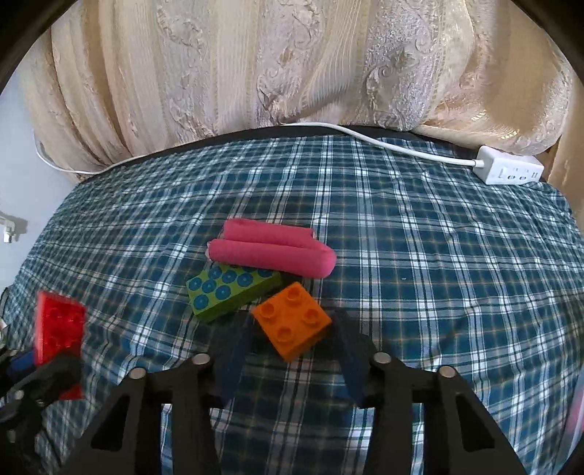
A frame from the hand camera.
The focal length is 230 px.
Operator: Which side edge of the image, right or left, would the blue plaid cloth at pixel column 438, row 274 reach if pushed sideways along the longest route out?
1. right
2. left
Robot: 2. left
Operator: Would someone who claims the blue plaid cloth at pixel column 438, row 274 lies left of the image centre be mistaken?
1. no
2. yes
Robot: 2. yes
